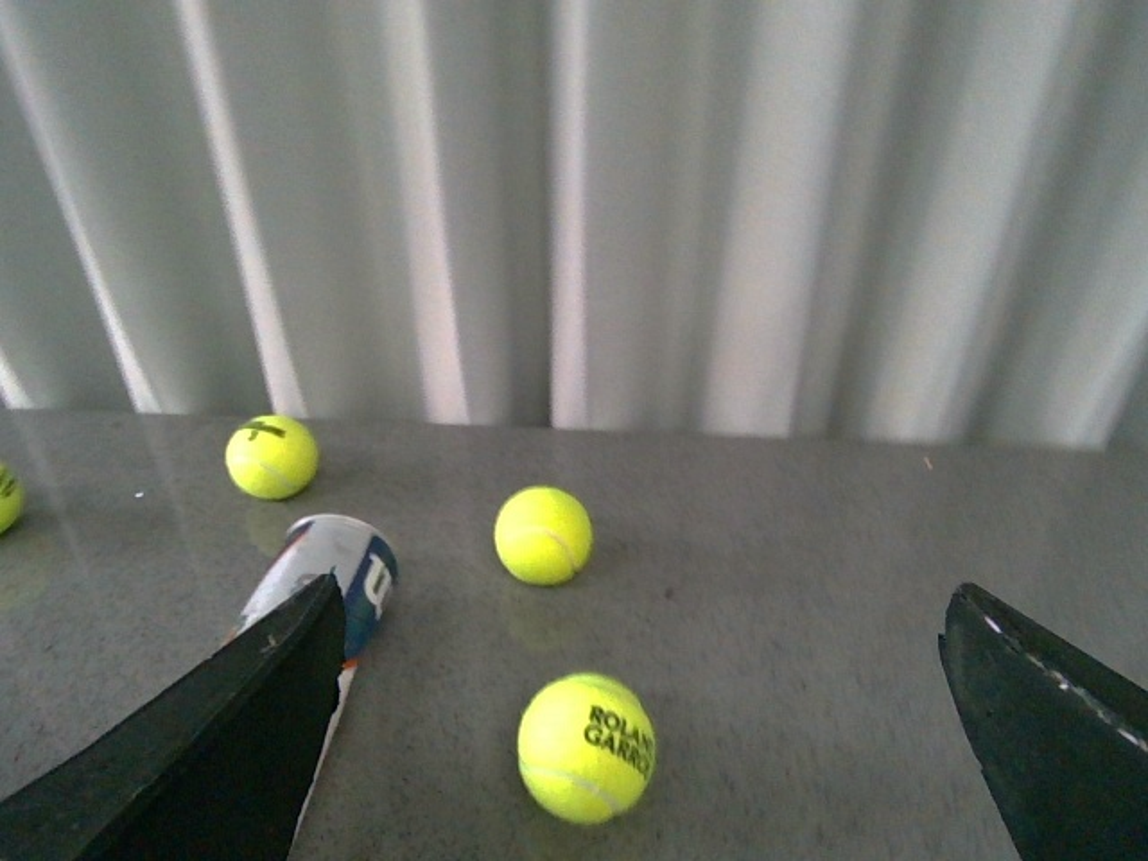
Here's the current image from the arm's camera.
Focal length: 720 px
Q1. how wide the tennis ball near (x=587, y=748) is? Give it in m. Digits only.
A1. 0.065

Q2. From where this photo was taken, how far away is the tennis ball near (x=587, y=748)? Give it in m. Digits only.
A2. 0.324

